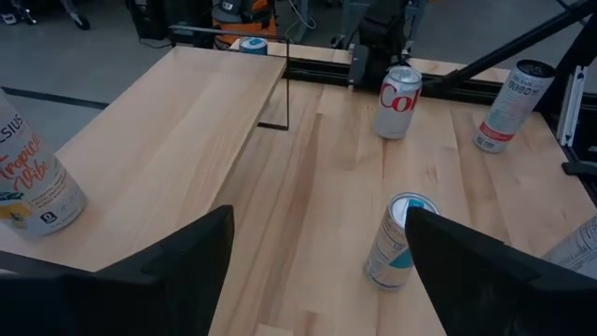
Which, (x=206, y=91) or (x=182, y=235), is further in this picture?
(x=206, y=91)

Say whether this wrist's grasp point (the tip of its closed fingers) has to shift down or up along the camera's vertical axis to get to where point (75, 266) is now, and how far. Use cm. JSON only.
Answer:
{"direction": "down", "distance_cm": 5.7}

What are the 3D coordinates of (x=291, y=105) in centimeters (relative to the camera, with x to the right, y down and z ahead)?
(-1.9, -13.9, 64.9)

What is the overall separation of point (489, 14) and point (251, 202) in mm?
3960

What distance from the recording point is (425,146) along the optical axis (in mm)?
569

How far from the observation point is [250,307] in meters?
0.36

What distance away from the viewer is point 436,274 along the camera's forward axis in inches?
3.49

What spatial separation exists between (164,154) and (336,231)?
251mm

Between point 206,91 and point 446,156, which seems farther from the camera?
point 446,156

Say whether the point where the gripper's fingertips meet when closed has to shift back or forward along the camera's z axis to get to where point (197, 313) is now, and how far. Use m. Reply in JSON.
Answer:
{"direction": "back", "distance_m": 0.033}

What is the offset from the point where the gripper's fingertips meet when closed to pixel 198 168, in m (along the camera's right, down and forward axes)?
(-0.117, -0.022, 0.207)

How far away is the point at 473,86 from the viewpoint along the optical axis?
2.256 ft

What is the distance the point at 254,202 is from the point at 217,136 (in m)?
0.15

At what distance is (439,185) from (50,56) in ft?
10.67

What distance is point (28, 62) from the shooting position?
245.4cm

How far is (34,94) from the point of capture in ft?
6.99

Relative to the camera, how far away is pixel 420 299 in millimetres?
373

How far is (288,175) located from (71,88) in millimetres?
2451

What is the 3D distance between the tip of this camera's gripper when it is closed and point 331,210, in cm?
35.8

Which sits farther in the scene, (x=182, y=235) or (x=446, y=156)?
(x=446, y=156)

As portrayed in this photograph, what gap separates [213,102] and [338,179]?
0.23 metres

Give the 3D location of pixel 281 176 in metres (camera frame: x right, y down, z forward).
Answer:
(-0.032, 0.010, 0.508)

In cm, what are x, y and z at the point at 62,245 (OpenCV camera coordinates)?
(-20.0, 6.3, 25.1)

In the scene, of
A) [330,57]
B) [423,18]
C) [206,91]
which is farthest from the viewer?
[423,18]

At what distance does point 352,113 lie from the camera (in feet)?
2.09

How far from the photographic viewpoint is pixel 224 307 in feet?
1.19

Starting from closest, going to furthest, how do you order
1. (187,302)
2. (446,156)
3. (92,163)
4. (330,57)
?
(187,302) → (92,163) → (446,156) → (330,57)
